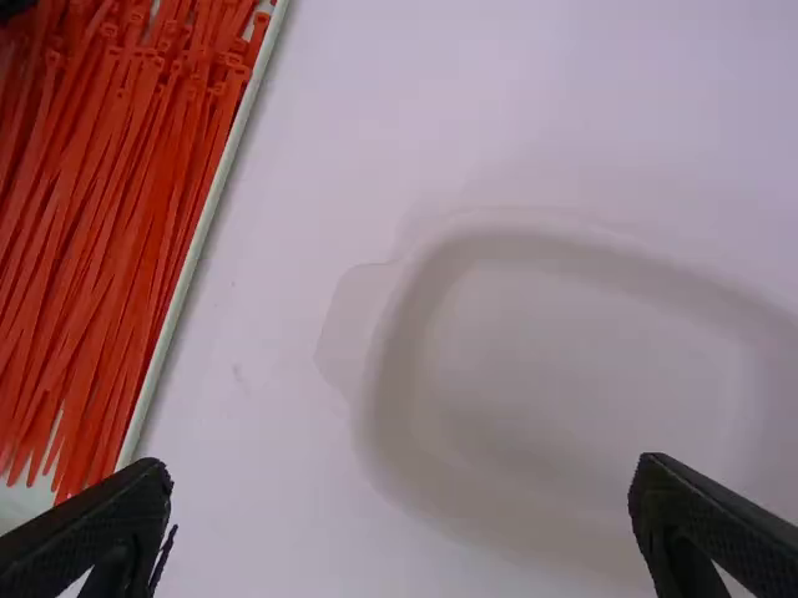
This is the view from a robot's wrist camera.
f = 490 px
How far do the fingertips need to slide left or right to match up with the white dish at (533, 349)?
Estimate: 6.4 cm right.

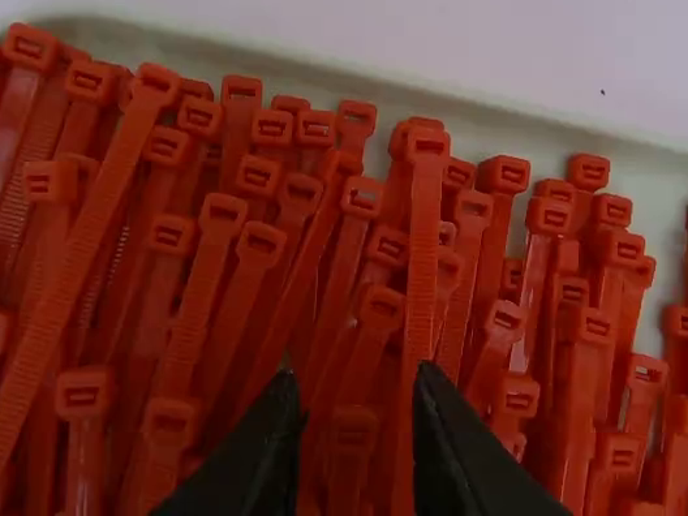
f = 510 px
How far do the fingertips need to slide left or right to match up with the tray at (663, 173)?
Estimate: 8.2 cm right.

